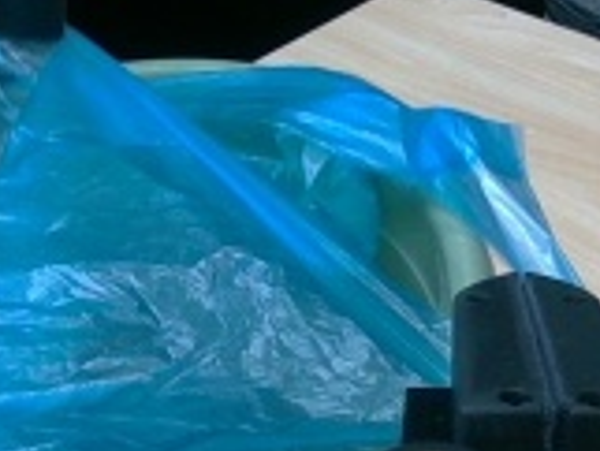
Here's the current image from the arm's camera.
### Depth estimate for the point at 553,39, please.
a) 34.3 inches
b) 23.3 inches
b)

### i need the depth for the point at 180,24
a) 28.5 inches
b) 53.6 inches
b)

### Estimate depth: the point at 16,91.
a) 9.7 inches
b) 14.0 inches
a)

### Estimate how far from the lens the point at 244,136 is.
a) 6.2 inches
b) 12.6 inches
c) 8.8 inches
c)

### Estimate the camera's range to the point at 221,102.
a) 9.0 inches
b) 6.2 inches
a)

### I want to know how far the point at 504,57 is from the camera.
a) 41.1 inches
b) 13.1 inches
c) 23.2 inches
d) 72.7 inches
c)

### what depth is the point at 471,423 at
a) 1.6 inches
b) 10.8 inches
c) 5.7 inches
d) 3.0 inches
d)

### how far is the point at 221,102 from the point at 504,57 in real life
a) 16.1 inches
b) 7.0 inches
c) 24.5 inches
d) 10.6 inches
a)

